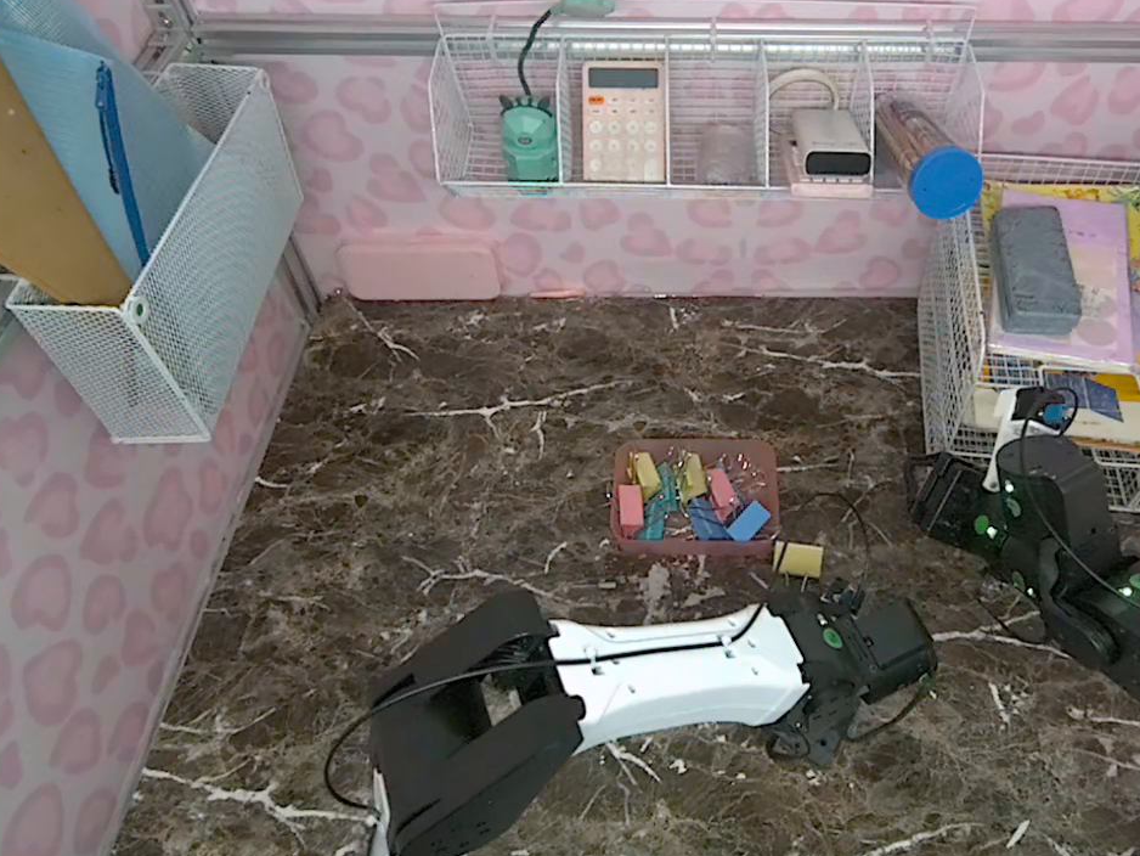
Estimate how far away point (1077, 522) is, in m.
0.610
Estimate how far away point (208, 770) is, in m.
0.852
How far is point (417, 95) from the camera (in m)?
1.051
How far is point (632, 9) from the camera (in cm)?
96.6
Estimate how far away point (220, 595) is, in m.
0.968
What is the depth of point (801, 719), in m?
0.611
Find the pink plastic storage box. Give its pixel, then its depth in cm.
(622, 542), 98.5 cm
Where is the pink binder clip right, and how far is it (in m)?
(727, 505), 0.973 m
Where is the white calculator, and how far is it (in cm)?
(624, 124), 96.9 cm
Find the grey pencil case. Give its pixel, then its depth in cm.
(1038, 283), 89.1 cm
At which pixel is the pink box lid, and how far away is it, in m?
(366, 271), 1.206 m
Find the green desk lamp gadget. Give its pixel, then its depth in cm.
(528, 127), 92.0 cm
